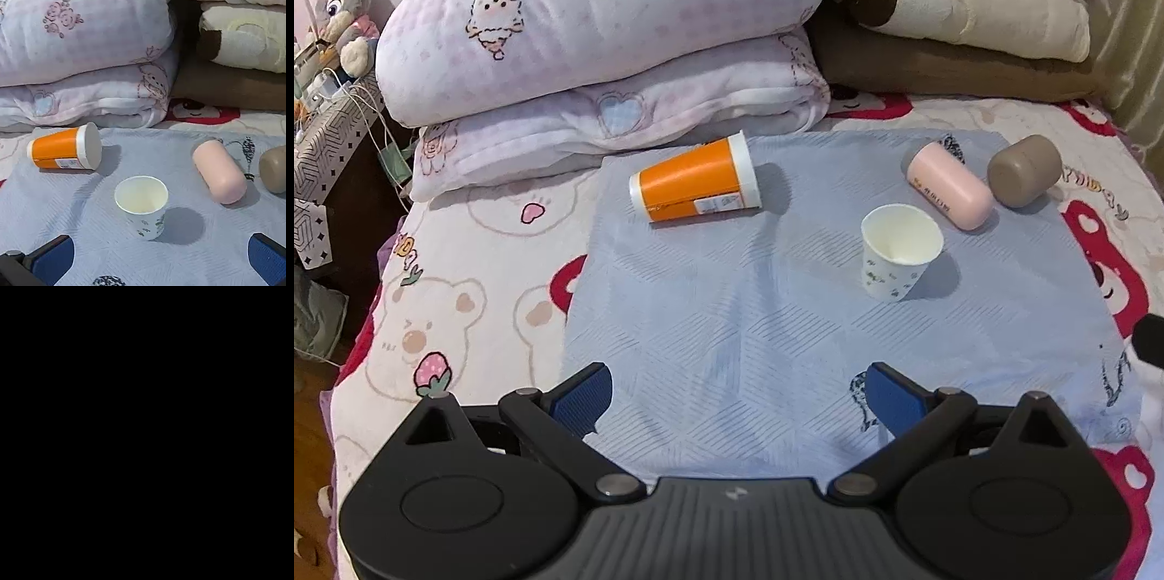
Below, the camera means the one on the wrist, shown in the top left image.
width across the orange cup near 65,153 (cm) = 7
